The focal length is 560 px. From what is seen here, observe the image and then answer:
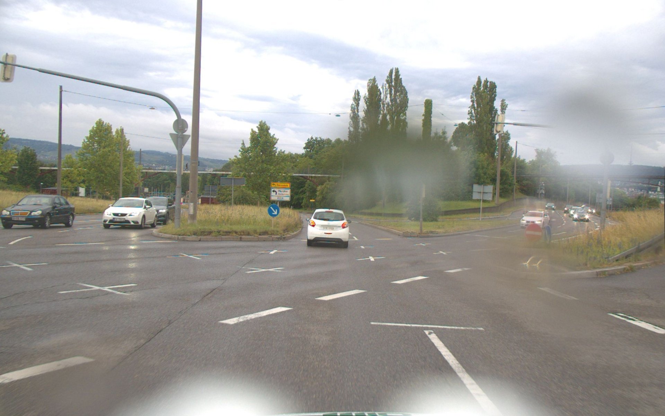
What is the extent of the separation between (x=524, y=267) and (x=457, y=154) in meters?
66.3

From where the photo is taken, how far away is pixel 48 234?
2123 centimetres

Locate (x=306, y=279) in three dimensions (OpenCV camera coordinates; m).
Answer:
(-0.68, 1.53, 12.03)

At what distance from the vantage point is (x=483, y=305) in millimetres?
9458

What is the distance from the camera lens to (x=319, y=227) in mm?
21535

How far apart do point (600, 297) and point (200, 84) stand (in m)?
20.1

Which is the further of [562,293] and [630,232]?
[630,232]

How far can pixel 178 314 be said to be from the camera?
7846 mm

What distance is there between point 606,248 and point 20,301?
1737 cm

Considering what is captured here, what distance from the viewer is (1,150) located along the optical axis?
4574 cm

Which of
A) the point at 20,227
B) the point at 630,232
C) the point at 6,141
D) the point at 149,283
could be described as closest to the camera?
the point at 149,283

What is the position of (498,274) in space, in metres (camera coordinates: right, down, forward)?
(4.22, 1.74, 14.69)

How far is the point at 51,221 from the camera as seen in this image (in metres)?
23.8

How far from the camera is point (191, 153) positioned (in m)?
25.8

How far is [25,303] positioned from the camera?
8.11 m

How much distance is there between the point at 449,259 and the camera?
1940cm

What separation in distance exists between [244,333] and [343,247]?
1554cm

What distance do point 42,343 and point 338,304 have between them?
14.6 feet

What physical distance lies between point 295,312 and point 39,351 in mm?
3551

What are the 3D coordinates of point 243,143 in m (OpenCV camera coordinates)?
(-11.20, -6.95, 66.14)

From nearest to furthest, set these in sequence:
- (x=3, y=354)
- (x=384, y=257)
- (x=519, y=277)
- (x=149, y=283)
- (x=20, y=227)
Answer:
(x=3, y=354) < (x=149, y=283) < (x=519, y=277) < (x=384, y=257) < (x=20, y=227)

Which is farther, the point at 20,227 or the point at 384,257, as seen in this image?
the point at 20,227
